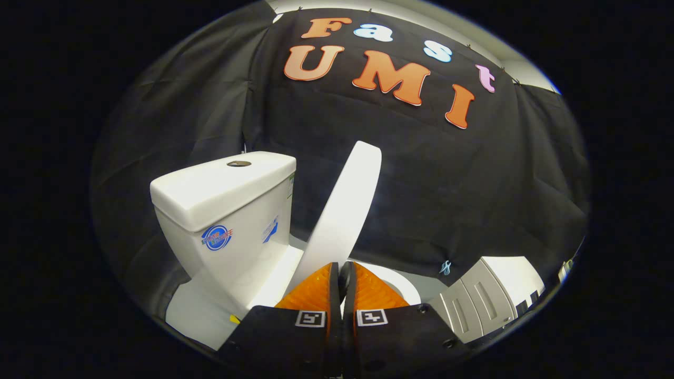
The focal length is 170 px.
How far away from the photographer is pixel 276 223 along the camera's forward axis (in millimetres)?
427

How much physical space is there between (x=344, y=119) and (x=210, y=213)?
3.043 feet

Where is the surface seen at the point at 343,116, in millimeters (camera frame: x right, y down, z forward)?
(4, -532, 898)

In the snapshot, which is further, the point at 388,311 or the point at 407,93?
the point at 407,93

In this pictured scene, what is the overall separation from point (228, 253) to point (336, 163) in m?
0.881

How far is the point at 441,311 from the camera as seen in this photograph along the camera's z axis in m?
0.566

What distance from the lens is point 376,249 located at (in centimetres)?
122.9

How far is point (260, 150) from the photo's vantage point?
1.089 m

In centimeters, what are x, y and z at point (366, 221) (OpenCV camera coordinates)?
(16.1, 19.5, 114.7)

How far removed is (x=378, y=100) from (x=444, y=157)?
21.82 inches

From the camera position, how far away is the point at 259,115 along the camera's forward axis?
97.9 centimetres

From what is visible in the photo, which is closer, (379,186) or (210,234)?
(210,234)

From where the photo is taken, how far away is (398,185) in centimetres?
101.2

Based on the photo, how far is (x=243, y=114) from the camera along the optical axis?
91.9 cm

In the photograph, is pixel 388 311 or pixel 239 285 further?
pixel 239 285

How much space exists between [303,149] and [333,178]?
0.283 m

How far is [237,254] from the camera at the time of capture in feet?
0.823

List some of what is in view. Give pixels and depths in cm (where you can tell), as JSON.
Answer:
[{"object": "white plastic toilet lid", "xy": [345, 210]}, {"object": "pale grey ribbed plastic cabinet", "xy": [481, 302]}, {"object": "glossy white ceramic toilet cistern", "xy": [226, 210], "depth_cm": 20.1}, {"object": "small round metal flush button", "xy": [239, 164], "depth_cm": 29.7}]
